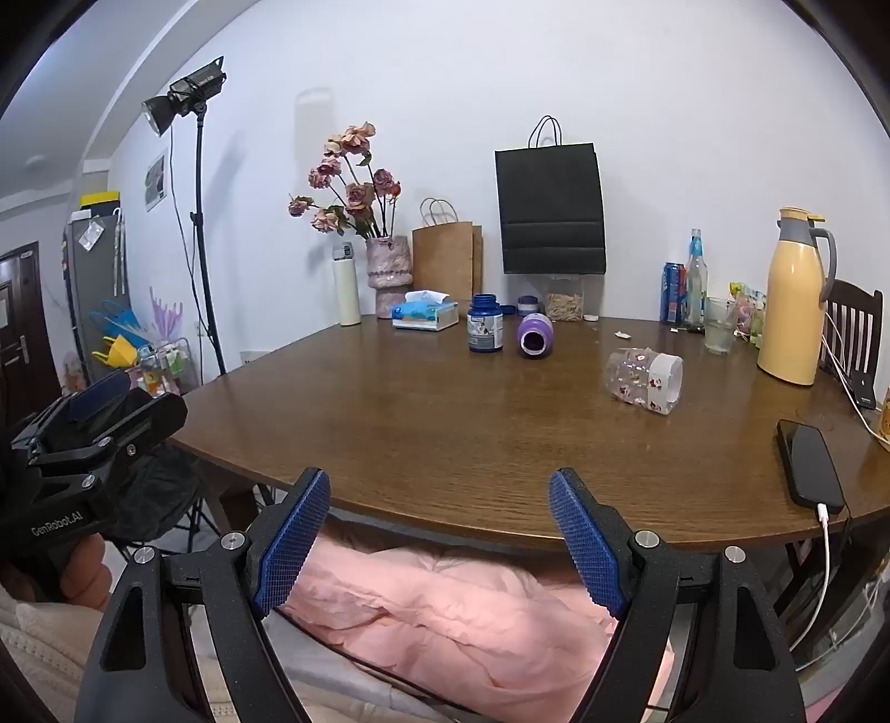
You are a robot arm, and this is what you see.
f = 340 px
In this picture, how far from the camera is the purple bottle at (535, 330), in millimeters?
527
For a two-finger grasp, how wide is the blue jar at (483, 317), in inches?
2.4
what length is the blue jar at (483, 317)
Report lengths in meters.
0.100
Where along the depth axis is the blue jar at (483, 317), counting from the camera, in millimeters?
570
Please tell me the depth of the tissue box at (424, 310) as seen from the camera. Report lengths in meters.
0.766
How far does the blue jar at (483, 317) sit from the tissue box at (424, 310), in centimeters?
23.0
